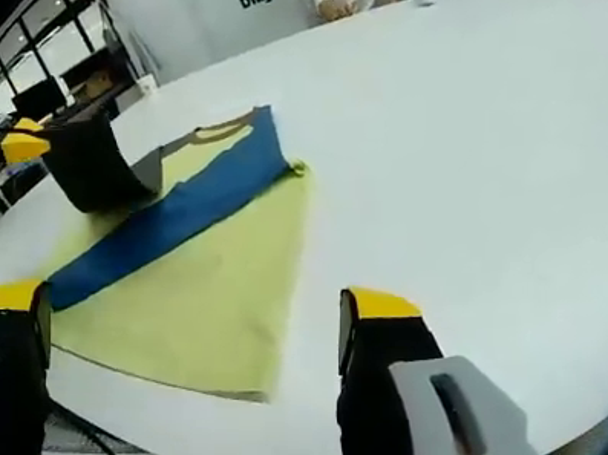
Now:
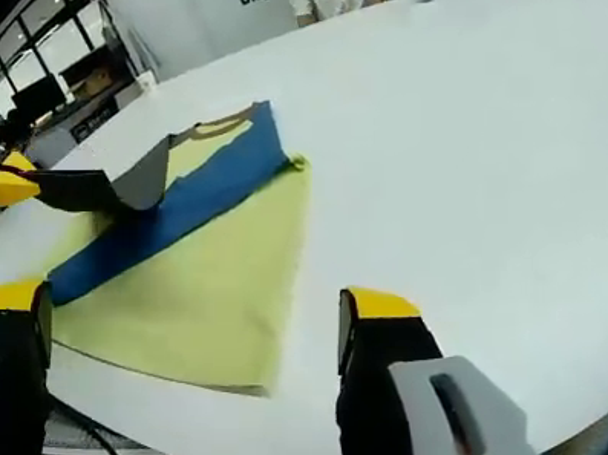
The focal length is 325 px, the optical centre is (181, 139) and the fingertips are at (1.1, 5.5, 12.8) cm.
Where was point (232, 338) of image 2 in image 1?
[232, 344]
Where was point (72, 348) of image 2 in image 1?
[72, 352]
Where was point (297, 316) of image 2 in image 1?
[297, 320]
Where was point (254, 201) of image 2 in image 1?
[255, 207]
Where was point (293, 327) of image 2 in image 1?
[293, 331]
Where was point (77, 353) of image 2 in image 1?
[76, 357]
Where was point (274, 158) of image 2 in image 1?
[275, 164]
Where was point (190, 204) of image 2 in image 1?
[190, 210]
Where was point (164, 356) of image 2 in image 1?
[164, 361]
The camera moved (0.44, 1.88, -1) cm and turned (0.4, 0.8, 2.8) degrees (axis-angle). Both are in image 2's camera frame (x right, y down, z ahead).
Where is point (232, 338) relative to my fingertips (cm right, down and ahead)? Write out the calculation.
In image 1: (232, 344)
Lens distortion: too large to triangulate
Depth ~ 18.1 cm
Right of the camera ~ 3.3 cm
Down from the camera ~ 13.0 cm
From the fingertips = (right, down, depth) - fingertips = (3.3, 13.0, 18.1) - (1.1, 5.5, 12.8) = (2.2, 7.5, 5.3) cm
Would closing now pinch that exact spot? no
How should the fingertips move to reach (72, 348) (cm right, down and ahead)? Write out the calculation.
In image 1: (72, 352)
Lens distortion: too large to triangulate
Depth ~ 22.9 cm
Right of the camera ~ -9.5 cm
Down from the camera ~ 18.3 cm
From the fingertips = (right, down, depth) - fingertips = (-9.5, 18.3, 22.9) - (1.1, 5.5, 12.8) = (-10.6, 12.8, 10.1) cm
Would closing now pinch that exact spot? no
